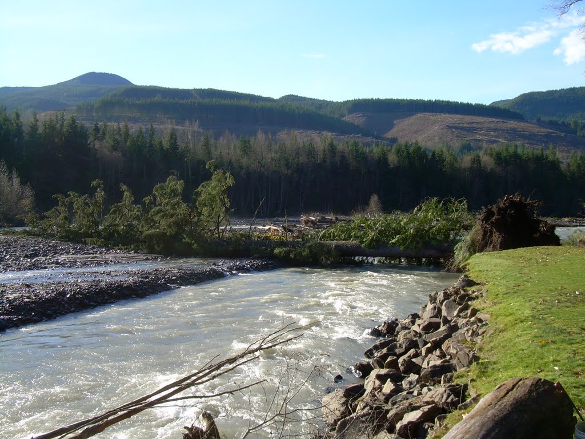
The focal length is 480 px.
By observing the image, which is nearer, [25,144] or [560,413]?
[560,413]

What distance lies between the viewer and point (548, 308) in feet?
26.6

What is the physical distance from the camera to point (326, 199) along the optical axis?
258 ft

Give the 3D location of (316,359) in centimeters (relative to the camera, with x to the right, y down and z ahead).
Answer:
(44, 252, 868)

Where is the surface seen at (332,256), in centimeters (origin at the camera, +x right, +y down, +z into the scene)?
(194, 183, 2361)

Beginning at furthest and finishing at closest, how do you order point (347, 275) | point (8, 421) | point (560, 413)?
1. point (347, 275)
2. point (8, 421)
3. point (560, 413)

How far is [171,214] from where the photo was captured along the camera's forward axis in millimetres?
25812

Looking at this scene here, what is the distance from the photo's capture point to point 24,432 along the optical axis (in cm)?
635

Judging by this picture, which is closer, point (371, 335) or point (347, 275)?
point (371, 335)

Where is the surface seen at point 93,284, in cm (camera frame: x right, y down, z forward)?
(-649, 214, 1580)

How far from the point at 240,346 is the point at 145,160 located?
214ft

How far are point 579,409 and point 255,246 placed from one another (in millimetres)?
20992

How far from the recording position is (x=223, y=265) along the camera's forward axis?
2195 centimetres

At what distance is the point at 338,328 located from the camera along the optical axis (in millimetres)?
11180

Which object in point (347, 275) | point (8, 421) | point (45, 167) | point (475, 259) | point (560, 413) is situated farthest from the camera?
point (45, 167)

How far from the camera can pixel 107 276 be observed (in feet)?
59.9

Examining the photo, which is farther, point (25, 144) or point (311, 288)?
point (25, 144)

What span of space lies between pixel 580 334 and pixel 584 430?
348 cm

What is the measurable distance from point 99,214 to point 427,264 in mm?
21083

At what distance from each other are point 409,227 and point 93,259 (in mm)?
15416

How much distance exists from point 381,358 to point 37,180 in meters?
63.6

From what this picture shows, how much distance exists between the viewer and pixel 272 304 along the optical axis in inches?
555

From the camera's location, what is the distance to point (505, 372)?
227 inches
